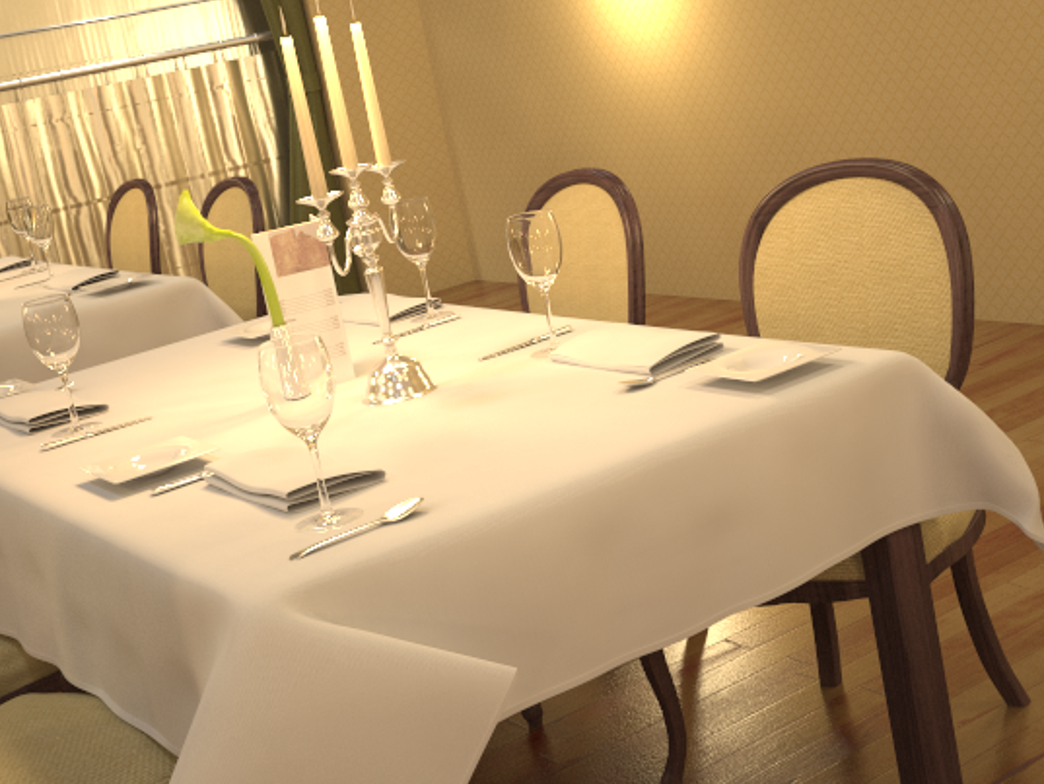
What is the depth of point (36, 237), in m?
5.364
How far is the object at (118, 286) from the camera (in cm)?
458.4
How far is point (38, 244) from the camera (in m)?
4.930
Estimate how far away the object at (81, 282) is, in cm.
484.8
